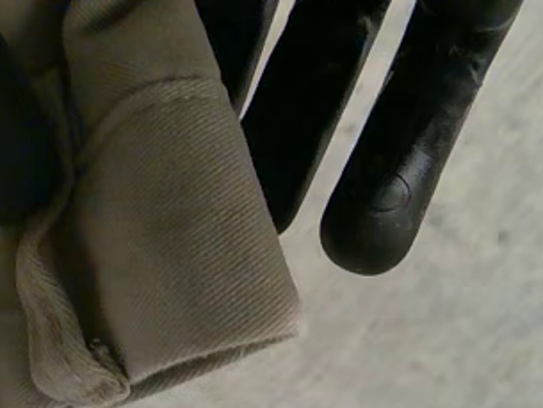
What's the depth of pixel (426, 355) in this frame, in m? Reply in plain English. About 0.718m.
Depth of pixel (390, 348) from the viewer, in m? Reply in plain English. The camera is 0.720m from pixel (390, 348).
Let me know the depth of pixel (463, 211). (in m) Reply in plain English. Maybe 0.735m.
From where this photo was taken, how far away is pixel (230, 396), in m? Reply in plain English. About 0.720m.
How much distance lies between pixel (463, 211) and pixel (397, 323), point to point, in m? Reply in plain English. Straight line: 0.128m.
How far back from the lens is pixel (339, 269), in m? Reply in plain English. Estimated at 0.732m.
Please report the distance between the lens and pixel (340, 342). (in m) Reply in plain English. Estimated at 0.723m.
